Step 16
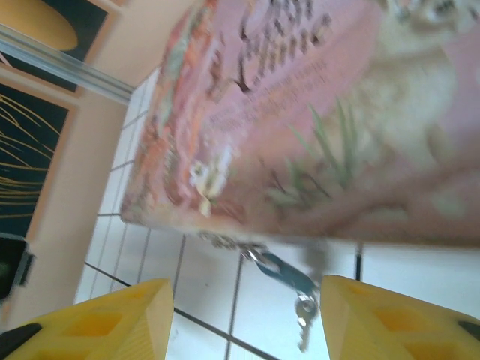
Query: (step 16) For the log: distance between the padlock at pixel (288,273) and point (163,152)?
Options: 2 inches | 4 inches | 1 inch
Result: 4 inches
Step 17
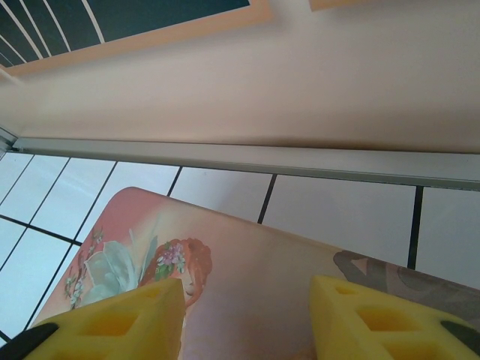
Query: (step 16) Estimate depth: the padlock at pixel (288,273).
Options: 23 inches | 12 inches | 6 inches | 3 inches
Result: 6 inches
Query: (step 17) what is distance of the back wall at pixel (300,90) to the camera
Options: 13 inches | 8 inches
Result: 8 inches
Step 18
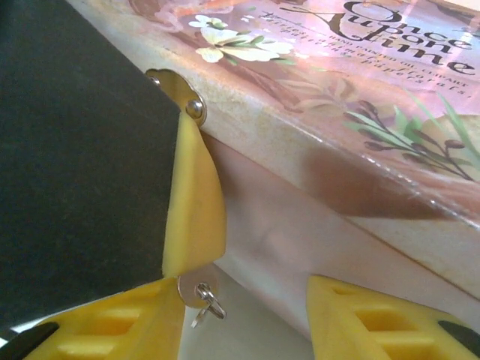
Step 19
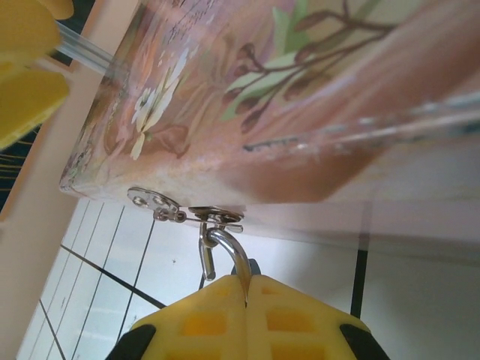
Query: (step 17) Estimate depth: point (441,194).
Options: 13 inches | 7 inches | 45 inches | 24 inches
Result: 7 inches
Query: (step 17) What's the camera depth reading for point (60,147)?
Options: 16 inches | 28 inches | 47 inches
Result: 16 inches
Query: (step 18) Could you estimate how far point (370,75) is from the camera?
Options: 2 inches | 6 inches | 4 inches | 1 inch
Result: 4 inches
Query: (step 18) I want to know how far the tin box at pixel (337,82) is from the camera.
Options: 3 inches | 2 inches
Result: 3 inches
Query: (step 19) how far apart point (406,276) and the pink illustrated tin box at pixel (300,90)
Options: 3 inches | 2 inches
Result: 3 inches
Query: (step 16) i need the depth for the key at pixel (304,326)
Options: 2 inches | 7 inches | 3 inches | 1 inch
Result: 7 inches
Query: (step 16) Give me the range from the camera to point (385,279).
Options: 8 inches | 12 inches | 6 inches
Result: 6 inches
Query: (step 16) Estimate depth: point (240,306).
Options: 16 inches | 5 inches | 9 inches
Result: 9 inches
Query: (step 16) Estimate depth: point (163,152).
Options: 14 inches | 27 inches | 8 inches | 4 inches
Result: 8 inches
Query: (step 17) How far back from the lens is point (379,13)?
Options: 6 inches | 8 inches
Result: 6 inches
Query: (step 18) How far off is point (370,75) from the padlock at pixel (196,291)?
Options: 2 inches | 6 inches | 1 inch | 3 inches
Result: 3 inches
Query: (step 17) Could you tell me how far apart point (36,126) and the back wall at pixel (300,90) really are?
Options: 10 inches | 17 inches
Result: 17 inches
